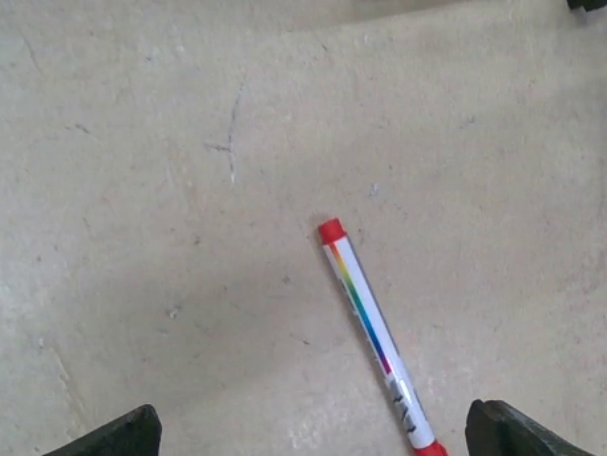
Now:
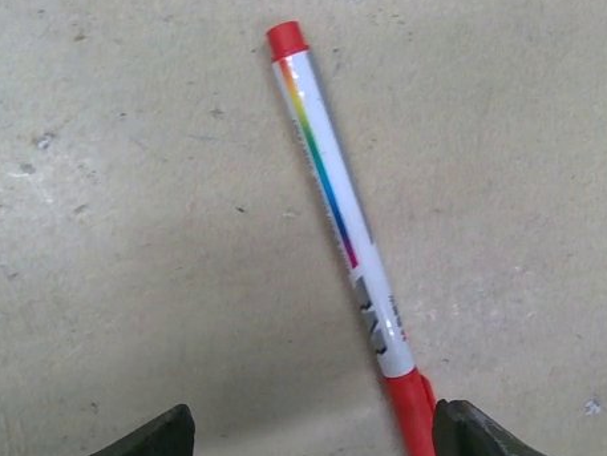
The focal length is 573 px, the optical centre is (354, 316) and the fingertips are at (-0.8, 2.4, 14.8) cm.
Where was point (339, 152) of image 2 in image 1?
[371, 296]
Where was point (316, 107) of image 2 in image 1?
[355, 269]
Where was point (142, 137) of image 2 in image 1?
[238, 302]
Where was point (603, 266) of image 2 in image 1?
[550, 349]
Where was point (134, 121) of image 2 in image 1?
[233, 292]
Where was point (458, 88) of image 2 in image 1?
[440, 244]
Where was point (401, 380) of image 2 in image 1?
[426, 450]
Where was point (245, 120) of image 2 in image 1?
[304, 282]
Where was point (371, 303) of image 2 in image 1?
[402, 396]
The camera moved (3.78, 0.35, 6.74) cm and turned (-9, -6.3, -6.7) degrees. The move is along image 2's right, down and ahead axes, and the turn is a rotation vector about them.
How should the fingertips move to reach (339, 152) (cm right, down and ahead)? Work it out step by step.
In image 1: (371, 296)
Lens distortion: small
Corrected for the turn = (371, 296) rotated by (9, 6.3, 6.7) degrees = (443, 210)
Disparity in x = 443 − 339 = 104 px
Pixels from centre = 443 − 354 = 89 px
Depth = (focal length × move right − pixels from centre × move ahead) ÷ disparity = (573 × 3.78 − 89 × 6.74) ÷ 104 = (2165.94 − 599.86) ÷ 104 = 1566.08 ÷ 104 = 15.1 cm
Right of the camera = (x − centre x) × depth ÷ focal length = (339 − 354) × 15.1 ÷ 573 = -0.4 cm
Down from the camera = (y − centre y) × depth ÷ focal length = (152 − 316) × 15.1 ÷ 573 = -4.3 cm
From the fingertips = (right, down, depth) − fingertips = (-0.4, -4.3, 15.1) − (-0.8, 2.4, 14.8) = (0.4, -6.7, 0.3) cm
If I closed now, would that point be between the fingertips? no
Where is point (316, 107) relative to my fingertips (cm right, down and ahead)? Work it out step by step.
In image 1: (355, 269)
Lens distortion: small
Corrected for the turn = (355, 269) rotated by (9, 6.3, 6.7) degrees = (430, 180)
Disparity in x = 430 − 316 = 114 px
Pixels from centre = 430 − 354 = 76 px
Depth = (focal length × move right − pixels from centre × move ahead) ÷ disparity = (573 × 3.78 − 76 × 6.74) ÷ 114 = (2165.94 − 512.24) ÷ 114 = 1653.7 ÷ 114 = 14.5 cm
Right of the camera = (x − centre x) × depth ÷ focal length = (316 − 354) × 14.5 ÷ 573 = -1.0 cm
Down from the camera = (y − centre y) × depth ÷ focal length = (107 − 316) × 14.5 ÷ 573 = -5.3 cm
From the fingertips = (right, down, depth) − fingertips = (-1.0, -5.3, 14.5) − (-0.8, 2.4, 14.8) = (-0.2, -7.7, -0.3) cm
If I closed now, would that point be between the fingertips? no
